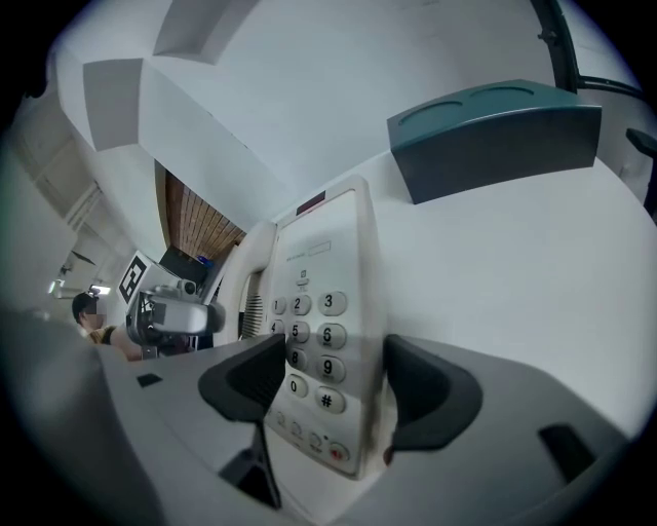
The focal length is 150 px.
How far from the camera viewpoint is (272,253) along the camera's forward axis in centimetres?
14.8

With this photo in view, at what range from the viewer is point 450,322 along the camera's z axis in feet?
0.285

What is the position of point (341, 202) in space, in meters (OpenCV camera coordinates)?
(0.008, -0.040, 0.102)

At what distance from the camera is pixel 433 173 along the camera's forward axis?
11.6 cm

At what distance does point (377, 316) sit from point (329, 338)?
26mm

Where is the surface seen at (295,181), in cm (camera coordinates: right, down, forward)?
(-9.7, -22.4, 40.3)

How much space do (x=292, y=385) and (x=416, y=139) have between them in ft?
0.658

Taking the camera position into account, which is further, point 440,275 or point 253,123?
point 253,123

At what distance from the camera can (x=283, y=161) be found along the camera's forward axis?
14.05 inches

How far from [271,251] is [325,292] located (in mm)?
88

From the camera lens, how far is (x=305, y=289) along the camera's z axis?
96 mm

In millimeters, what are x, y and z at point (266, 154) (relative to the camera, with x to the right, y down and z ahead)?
(-166, -279, 345)

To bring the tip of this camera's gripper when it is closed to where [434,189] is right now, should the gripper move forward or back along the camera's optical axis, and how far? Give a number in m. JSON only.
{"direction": "forward", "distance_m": 0.023}

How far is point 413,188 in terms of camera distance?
0.138 m

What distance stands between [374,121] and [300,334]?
0.369m

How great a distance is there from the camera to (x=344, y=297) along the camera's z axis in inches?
3.04

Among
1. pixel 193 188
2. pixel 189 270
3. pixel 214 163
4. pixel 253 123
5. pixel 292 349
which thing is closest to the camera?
pixel 292 349

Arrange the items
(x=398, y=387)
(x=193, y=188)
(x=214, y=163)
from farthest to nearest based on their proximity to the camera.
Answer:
(x=193, y=188)
(x=214, y=163)
(x=398, y=387)

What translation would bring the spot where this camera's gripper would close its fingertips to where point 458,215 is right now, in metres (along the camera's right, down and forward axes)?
(0.126, -0.095, 0.010)

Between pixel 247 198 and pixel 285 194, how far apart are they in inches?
6.15

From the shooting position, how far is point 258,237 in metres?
0.144

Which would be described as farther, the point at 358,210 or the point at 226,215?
the point at 226,215

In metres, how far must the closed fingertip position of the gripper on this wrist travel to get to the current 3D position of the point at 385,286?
0.069

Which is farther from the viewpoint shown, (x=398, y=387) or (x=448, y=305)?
(x=448, y=305)

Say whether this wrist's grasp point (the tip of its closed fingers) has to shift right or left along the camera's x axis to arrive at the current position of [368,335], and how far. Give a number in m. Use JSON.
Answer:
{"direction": "right", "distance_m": 0.024}

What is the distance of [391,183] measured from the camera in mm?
203

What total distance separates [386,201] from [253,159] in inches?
15.45
